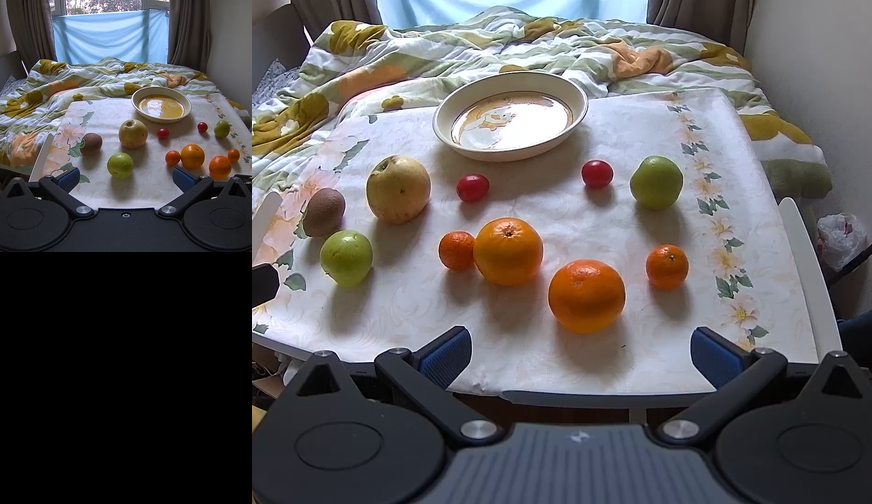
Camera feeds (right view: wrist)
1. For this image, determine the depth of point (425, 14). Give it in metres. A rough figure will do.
1.27 m.
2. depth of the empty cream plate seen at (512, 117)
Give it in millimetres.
424 mm.
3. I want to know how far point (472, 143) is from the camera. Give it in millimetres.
395 mm.
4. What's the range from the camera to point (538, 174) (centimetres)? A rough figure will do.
37 cm.
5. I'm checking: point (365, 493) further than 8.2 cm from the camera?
No.
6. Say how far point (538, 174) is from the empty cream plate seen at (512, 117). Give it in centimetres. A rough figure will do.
11 cm.
